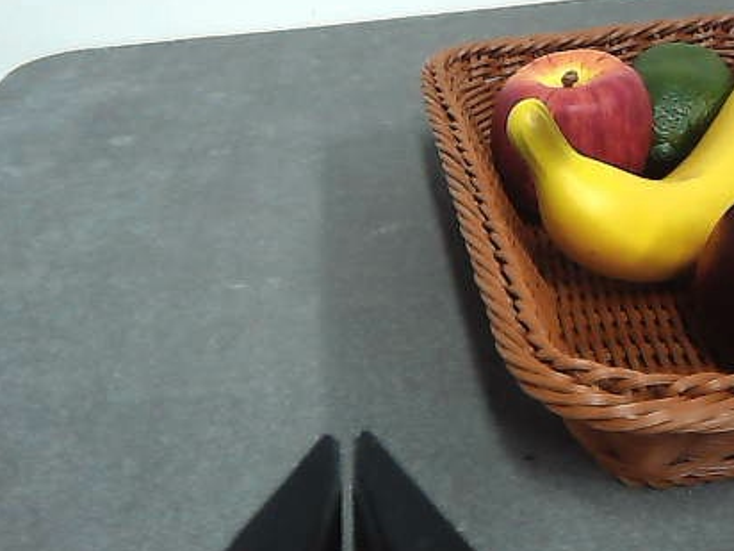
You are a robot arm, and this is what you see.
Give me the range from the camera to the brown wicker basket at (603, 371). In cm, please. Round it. Somewhere near 21 cm.
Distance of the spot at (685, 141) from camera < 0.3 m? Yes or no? no
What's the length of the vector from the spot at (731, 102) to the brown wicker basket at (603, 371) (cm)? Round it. Around 21 cm, point to point.
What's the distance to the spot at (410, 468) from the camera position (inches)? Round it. Approximately 11 in.
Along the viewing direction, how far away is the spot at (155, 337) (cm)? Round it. 34 cm.
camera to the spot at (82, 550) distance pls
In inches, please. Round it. Depth: 10 in.
